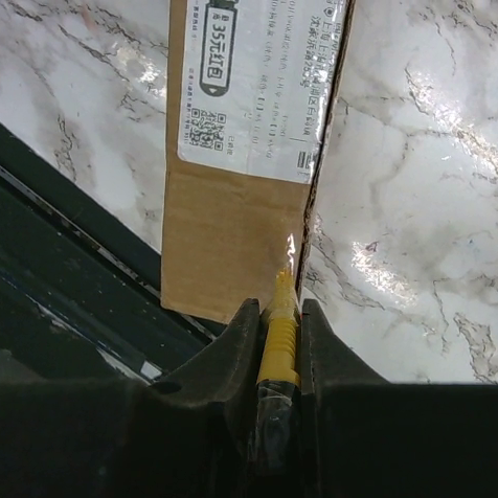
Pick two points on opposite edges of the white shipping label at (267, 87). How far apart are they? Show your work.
Physical size ≈ 6.3 cm
Edges: (183, 81), (330, 92)
Size in pixels = √((330 - 183)² + (92 - 81)²) = 147 px
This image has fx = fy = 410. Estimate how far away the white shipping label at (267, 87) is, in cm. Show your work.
Distance from the camera = focal length · physical size / size in pixels = 410 · 6.3 / 147 = 17.6 cm
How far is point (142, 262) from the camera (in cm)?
29.8
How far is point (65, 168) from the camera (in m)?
0.272
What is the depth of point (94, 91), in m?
0.252
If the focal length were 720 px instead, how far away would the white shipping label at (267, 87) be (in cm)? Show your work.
Distance from the camera = focal length · physical size / size in pixels = 720 · 6.3 / 147 = 30.9 cm
